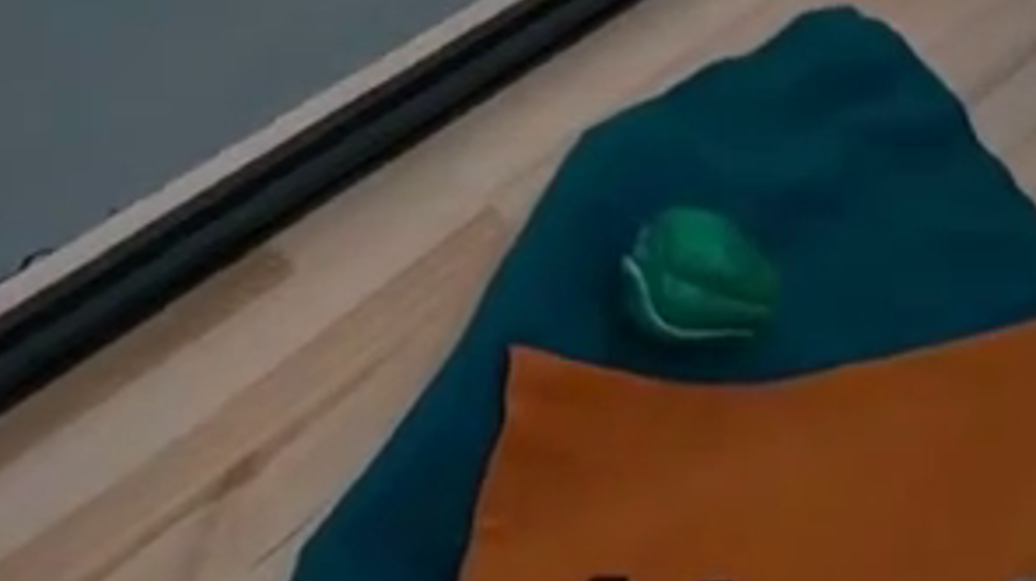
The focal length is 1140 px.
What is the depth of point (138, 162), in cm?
138.4
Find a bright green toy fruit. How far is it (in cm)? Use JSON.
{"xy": [701, 281], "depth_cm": 40.0}
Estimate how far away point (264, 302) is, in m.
0.406
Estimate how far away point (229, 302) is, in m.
0.403
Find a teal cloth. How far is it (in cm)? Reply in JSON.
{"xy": [810, 138], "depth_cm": 47.7}
